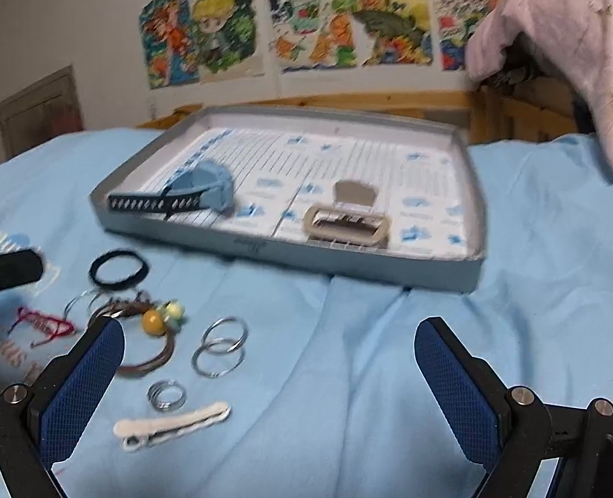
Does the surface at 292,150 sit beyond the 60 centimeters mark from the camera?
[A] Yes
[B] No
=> B
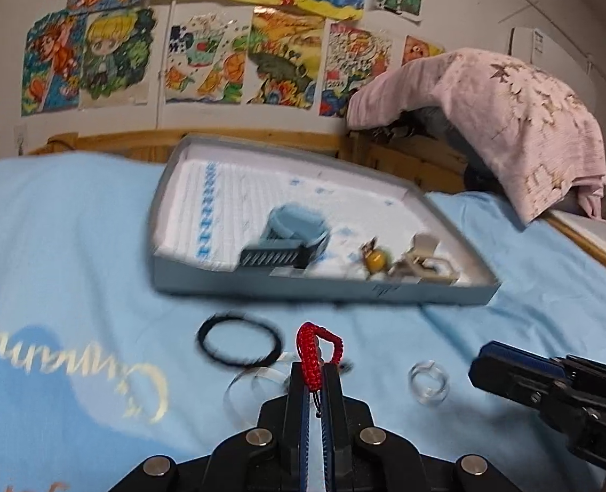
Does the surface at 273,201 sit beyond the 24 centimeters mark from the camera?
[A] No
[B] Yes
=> B
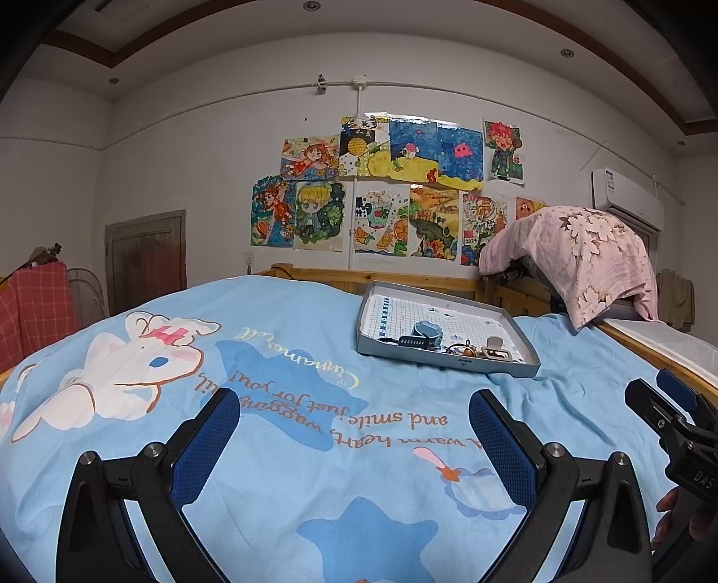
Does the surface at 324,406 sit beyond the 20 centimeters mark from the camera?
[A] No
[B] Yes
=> B
